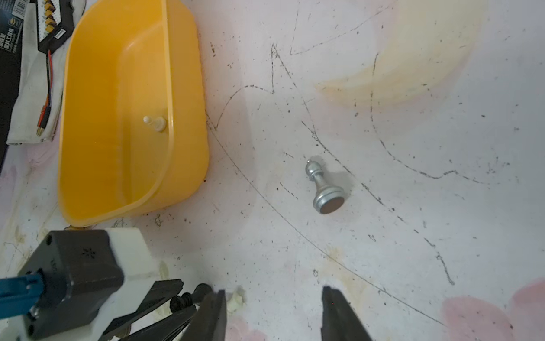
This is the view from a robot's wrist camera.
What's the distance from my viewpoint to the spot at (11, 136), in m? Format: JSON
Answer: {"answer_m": 0.460}
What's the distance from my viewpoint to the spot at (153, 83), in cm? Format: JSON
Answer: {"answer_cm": 35.3}
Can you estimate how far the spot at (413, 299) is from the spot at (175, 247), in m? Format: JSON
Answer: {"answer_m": 0.217}
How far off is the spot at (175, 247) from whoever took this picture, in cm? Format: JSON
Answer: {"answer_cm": 30.3}
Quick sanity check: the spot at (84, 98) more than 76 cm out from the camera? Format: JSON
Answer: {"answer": false}
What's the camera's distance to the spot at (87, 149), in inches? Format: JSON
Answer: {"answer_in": 13.0}
